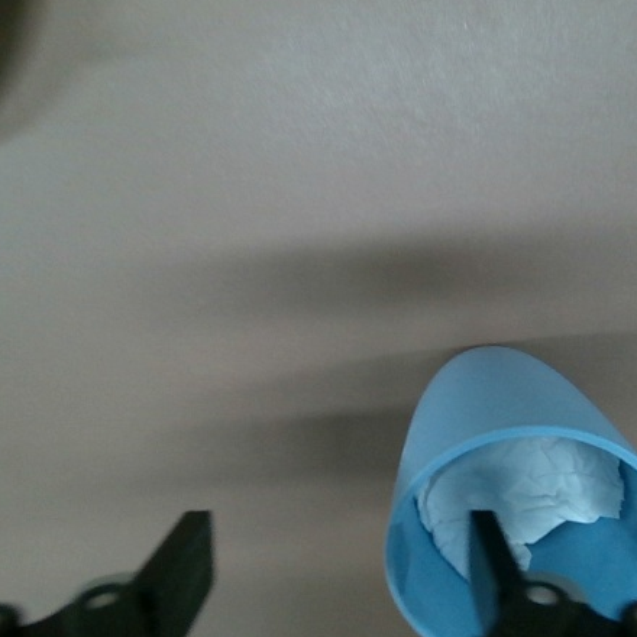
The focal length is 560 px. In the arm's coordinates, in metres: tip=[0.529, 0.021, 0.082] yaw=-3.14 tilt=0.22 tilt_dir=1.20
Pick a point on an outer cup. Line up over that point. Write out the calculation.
Outer cup: at (494, 394)
Spot straight below the gripper: (368, 399)
Offset right in the picture ≈ 0.046 m
Offset up in the picture ≈ 0.035 m
Picture right, in the arm's axes = (cos(yaw), sin(yaw)) = (cos(-3.14), sin(-3.14)) = (-1.000, -0.002)
Picture up, in the arm's axes = (-sin(yaw), cos(yaw)) = (0.002, -1.000)
Move = offset right × picture right + offset up × picture up = 0.046 × (-1.000, -0.002) + 0.035 × (0.002, -1.000) = (-0.046, -0.035) m
Goal = tip + move = (0.529, 0.021) + (-0.046, -0.035) = (0.483, -0.014) m
Length of the move = √((-0.046)² + (-0.035)²) = 0.058 m
Lined up already (within 0.02 m)? 0.058 ≥ 0.02, so no
